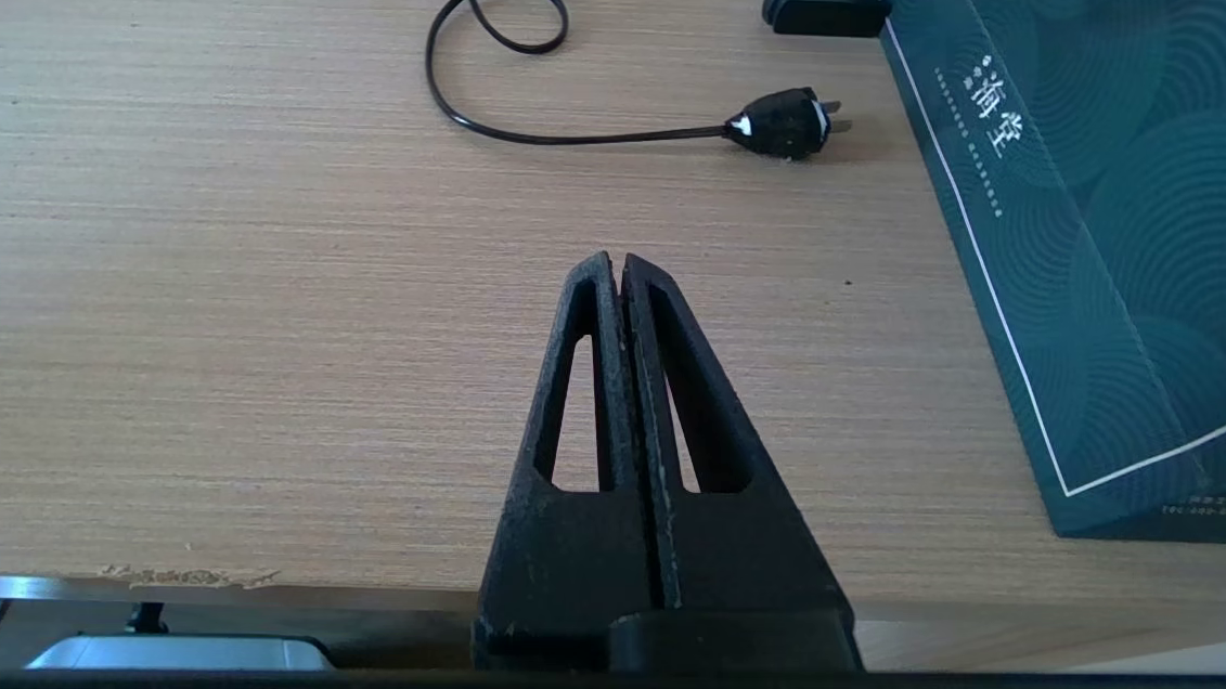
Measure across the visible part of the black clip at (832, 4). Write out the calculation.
Real size ~ 6.3 cm
Edges: (763, 4), (889, 4)
Size in the image = 889 - 763 = 126 px
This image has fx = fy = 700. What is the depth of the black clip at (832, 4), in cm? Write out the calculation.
Distance from the camera = focal length * real size / size in the image = 700 * 6.3 / 126 = 35.0 cm
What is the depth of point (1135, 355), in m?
0.209
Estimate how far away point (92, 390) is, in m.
0.251
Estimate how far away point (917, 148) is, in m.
0.330
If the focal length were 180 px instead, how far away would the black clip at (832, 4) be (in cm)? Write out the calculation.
Distance from the camera = focal length * real size / size in the image = 180 * 6.3 / 126 = 9.0 cm
